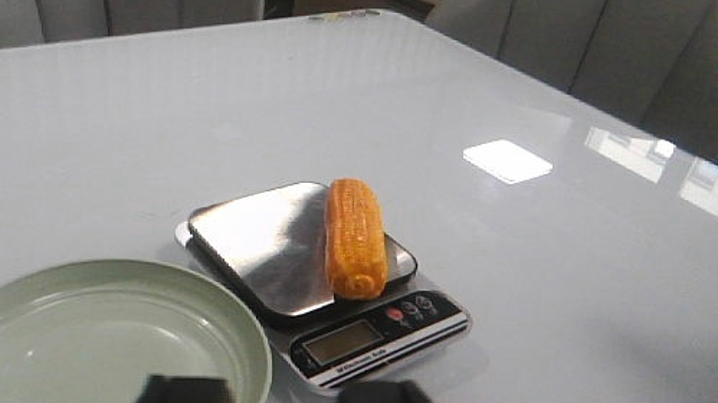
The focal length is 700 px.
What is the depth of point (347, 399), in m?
0.103
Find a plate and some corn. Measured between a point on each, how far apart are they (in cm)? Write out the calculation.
Plate: pixel (39, 372), depth ≈ 43.8 cm
Corn: pixel (356, 255), depth ≈ 46.3 cm
Offset across the image ≈ 21.1 cm
Depth offset = 46.3 − 43.8 = 2.5 cm
Straight-line distance = √(offset across the image² + depth offset²) = √(21.1² + 2.5²) = 21.2 cm
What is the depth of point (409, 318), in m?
0.498
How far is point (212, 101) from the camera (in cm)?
80.6
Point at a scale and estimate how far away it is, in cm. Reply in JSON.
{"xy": [261, 242], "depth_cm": 52.5}
